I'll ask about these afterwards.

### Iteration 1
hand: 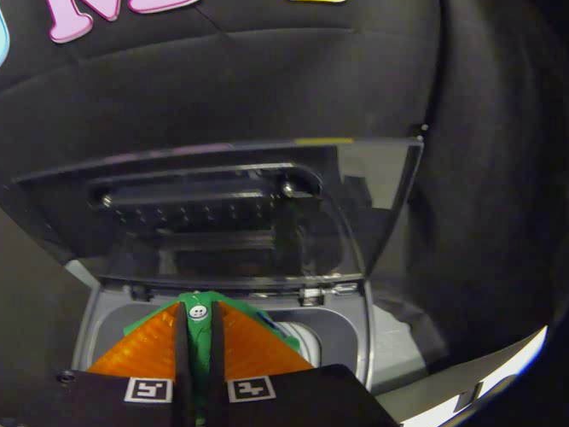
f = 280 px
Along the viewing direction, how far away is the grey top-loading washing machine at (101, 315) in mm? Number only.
293
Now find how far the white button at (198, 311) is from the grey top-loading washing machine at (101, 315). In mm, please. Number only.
272

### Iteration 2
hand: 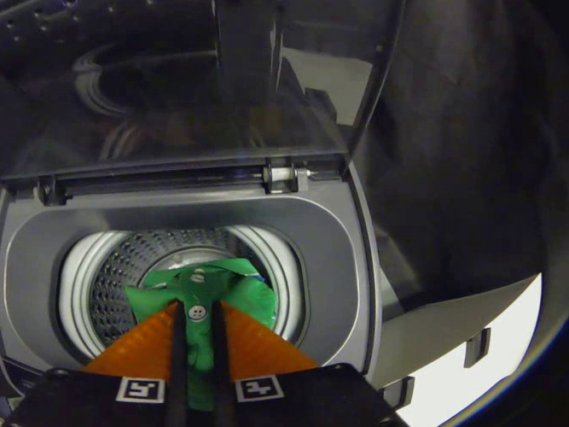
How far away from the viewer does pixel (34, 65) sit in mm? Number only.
93
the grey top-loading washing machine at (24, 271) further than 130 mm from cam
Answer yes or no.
Yes.
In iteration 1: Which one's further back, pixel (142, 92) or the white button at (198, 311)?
pixel (142, 92)
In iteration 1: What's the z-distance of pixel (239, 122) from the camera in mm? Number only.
651
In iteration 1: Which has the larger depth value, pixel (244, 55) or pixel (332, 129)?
pixel (332, 129)
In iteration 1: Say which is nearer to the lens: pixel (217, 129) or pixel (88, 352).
pixel (88, 352)
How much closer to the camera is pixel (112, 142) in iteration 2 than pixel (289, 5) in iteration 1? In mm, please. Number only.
262
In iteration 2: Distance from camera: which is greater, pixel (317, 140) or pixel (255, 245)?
pixel (255, 245)
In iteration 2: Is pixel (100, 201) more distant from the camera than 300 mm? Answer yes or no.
No.
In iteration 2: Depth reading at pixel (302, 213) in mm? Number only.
265
